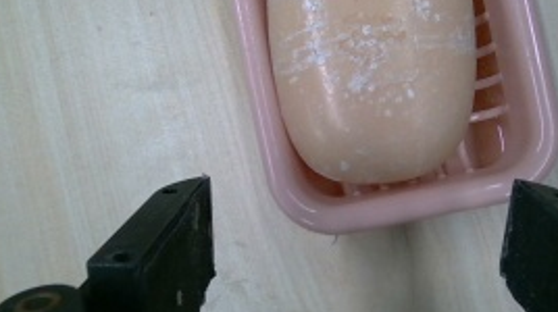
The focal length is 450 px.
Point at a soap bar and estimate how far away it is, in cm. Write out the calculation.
Position in the image: (371, 7)
Edges: (271, 53), (473, 53)
Size in pixels = 473 - 271 = 202 px
True size ~ 5.5 cm
Distance = focal length * true size / size in pixels = 450 * 5.5 / 202 = 12.3 cm
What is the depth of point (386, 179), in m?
0.127
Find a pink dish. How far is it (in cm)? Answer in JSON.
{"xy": [509, 146], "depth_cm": 13.5}
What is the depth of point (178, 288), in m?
0.078
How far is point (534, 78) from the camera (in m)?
0.126
